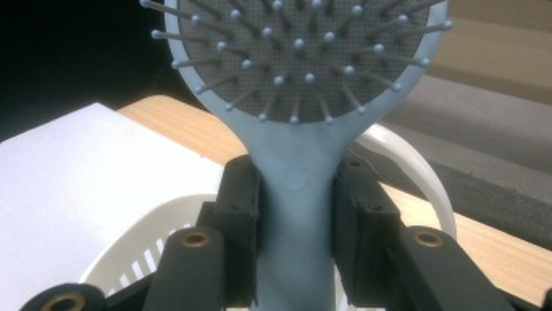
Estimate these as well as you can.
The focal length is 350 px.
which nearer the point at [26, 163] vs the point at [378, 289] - the point at [378, 289]
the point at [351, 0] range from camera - 3 inches
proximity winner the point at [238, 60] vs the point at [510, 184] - the point at [238, 60]
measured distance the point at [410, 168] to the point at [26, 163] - 15 inches
